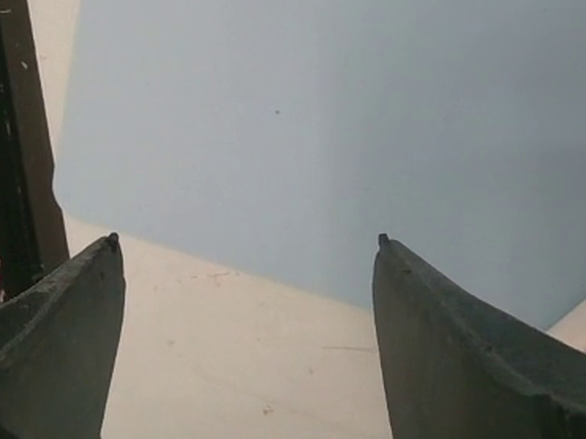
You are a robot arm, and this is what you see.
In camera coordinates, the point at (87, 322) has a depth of 0.114 metres.
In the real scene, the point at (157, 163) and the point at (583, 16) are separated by 0.143 metres, point to point.
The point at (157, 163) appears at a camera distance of 0.236 metres.
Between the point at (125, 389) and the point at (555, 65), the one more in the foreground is the point at (555, 65).
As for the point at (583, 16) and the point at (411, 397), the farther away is the point at (583, 16).
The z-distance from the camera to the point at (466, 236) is 0.230 metres.
